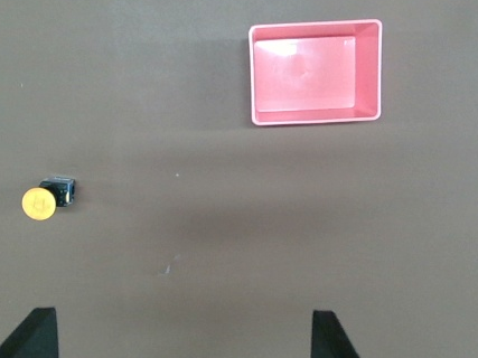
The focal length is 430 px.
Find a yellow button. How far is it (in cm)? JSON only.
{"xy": [43, 199], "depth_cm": 50.0}
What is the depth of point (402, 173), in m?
0.567
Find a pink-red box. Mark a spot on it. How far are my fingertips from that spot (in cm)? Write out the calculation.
Where the fingertips would meet: at (189, 321), depth ≈ 16.4 cm
Pink-red box: at (314, 72), depth ≈ 54.4 cm
Forward = object depth - fingertip depth = 54.4 - 16.4 = 38.0 cm
Right of the fingertips ≈ 13.2 cm
Down from the fingertips ≈ -17.5 cm
Straight-line distance = √(forward² + right² + down²) = √(38.0² + 13.2² + (-17.5)²) = 43.9 cm
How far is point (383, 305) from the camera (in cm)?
60.0
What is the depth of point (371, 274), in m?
0.592
